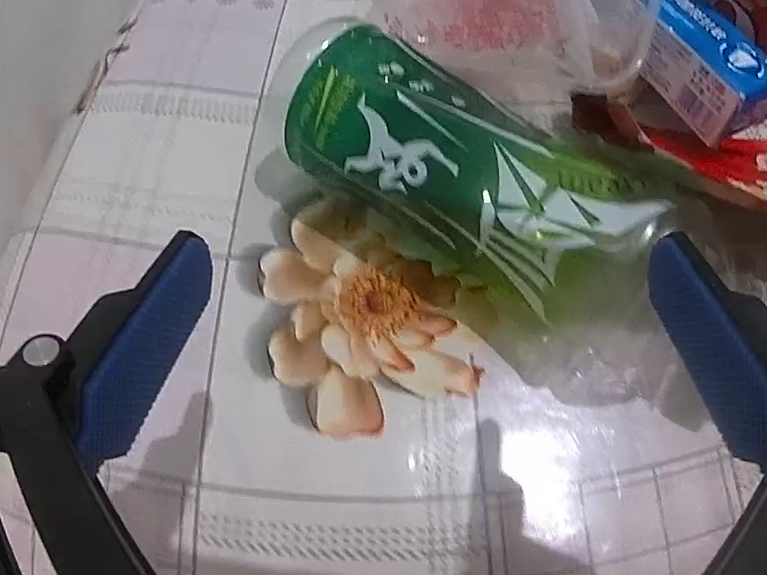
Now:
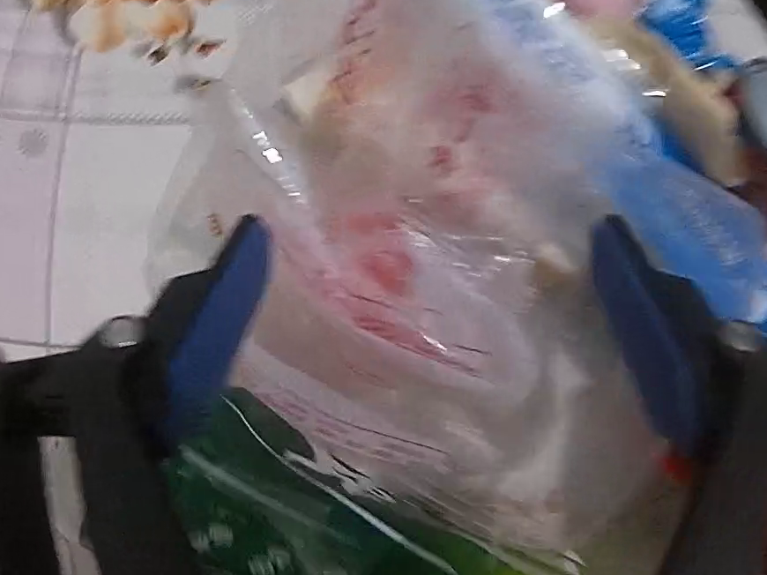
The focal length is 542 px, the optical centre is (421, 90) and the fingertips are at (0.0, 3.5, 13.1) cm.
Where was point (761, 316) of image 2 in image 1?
[740, 62]
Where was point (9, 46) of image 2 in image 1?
out of view
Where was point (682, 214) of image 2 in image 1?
[681, 9]
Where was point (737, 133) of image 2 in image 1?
out of view
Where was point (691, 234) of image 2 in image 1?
[687, 18]
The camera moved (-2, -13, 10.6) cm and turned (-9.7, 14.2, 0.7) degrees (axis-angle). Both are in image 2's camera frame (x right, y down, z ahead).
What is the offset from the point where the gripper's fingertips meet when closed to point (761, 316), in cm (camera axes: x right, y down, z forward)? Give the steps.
Match in image 1: (740, 62)
Lens distortion: too large to triangulate
Depth ~ 14.0 cm
Right of the camera ~ 11.1 cm
Down from the camera ~ 7.4 cm
Offset = (right, down, depth) - fingertips = (11.1, 7.4, 14.0) - (0.0, 3.5, 13.1) = (11.1, 3.9, 0.9) cm
Between the fingers? no
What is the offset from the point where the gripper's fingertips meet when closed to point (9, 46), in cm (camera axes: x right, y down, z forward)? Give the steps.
Match in image 1: out of view, so can't triangulate
Depth ~ 20.1 cm
Right of the camera ~ -19.5 cm
Down from the camera ~ -2.1 cm
Offset = (right, down, depth) - fingertips = (-19.5, -2.1, 20.1) - (0.0, 3.5, 13.1) = (-19.5, -5.6, 7.0) cm
Between the fingers? no
